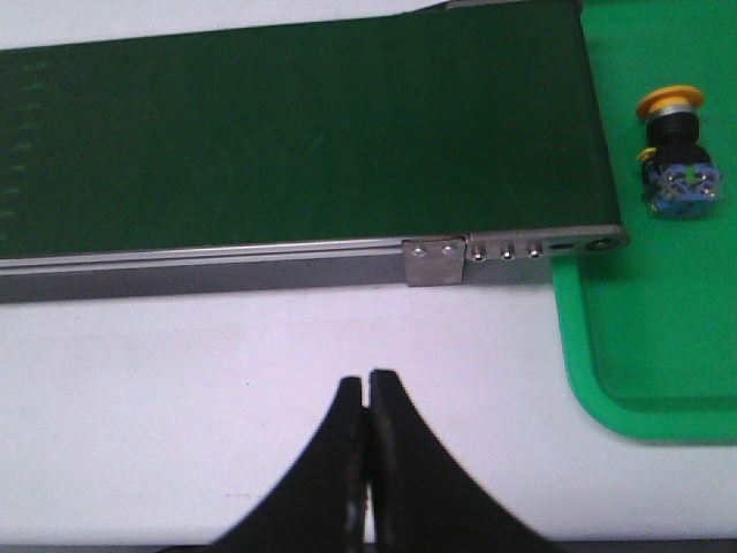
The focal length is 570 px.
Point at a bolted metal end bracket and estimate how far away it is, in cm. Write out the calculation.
Location: (437, 260)
Edges: (403, 261), (464, 261)
Size in the image = 464 − 403 = 61 px
Physical size ≈ 3.3 cm
Distance = focal length × physical size ÷ size in the image = 570 × 3.3 ÷ 61 = 30.8 cm
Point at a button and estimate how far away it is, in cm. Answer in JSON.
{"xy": [674, 151], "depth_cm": 33.6}
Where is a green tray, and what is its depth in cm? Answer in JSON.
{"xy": [645, 347], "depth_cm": 32.1}
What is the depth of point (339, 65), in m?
0.336
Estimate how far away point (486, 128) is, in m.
0.311
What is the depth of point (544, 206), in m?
0.290
